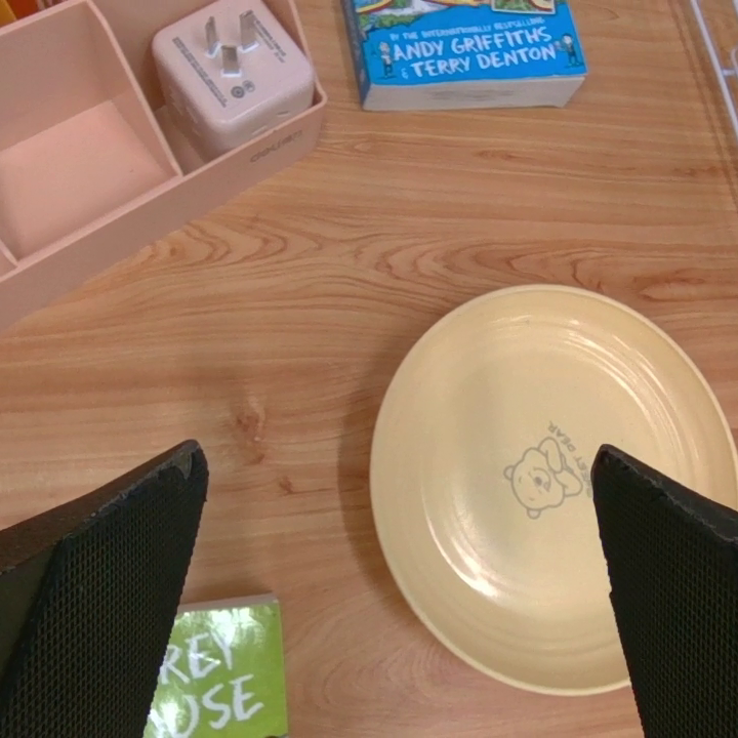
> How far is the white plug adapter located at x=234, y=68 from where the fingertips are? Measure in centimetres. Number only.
22.7
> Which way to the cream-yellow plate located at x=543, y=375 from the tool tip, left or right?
right
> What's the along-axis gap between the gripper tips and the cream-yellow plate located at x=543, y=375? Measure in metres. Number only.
0.150
